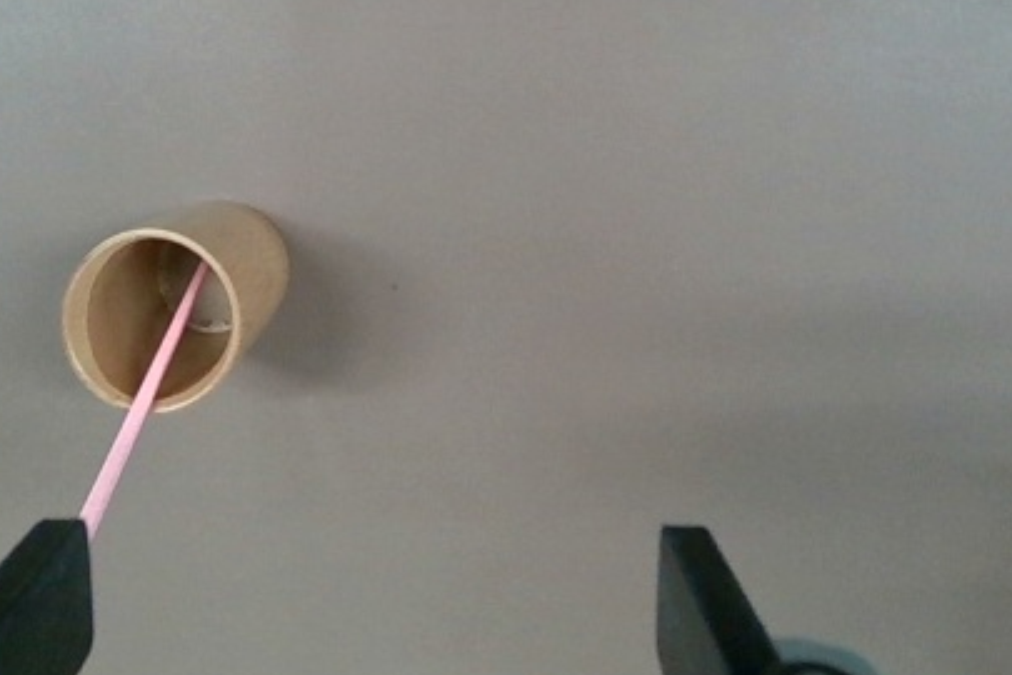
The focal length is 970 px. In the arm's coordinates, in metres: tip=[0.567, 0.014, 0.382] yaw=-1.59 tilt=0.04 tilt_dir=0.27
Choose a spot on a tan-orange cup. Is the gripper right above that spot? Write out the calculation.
Tan-orange cup: at (123, 293)
Where the gripper would land: (431, 254)
Gap right in the picture ≈ -0.148 m
Gap up in the picture ≈ -0.008 m
Picture right, in the arm's axes = (cos(yaw), sin(yaw)) = (cos(-1.59), sin(-1.59)) = (-0.019, -1.000)
Picture up, in the arm's axes = (-sin(yaw), cos(yaw)) = (1.000, -0.019)
Move = gap right × picture right + gap up × picture up = -0.148 × (-0.019, -1.000) + (-0.008) × (1.000, -0.019) = (-0.005, 0.148) m
New position = tip + move = (0.567, 0.014) + (-0.005, 0.148) = (0.562, 0.162) m
Distance to move = √((-0.005)² + 0.148²) = 0.148 m
Lined up (within 0.02 m)? 0.148 ≥ 0.02, so no
